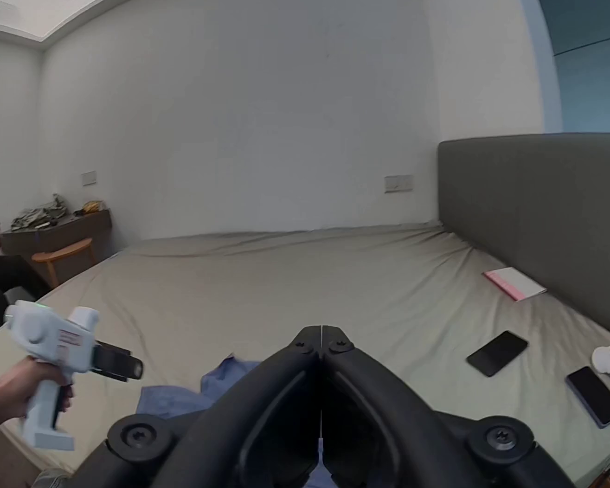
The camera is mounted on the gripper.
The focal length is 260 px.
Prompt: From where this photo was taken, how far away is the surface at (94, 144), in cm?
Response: roughly 145.4 centimetres

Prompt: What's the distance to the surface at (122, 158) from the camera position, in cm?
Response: roughly 148.0 centimetres

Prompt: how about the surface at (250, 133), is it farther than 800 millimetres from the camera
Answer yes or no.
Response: yes

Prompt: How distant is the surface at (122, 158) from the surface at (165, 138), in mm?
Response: roughly 395 millimetres

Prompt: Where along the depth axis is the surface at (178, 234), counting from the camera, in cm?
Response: roughly 162.0 centimetres

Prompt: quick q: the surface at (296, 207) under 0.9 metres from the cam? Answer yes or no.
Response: no

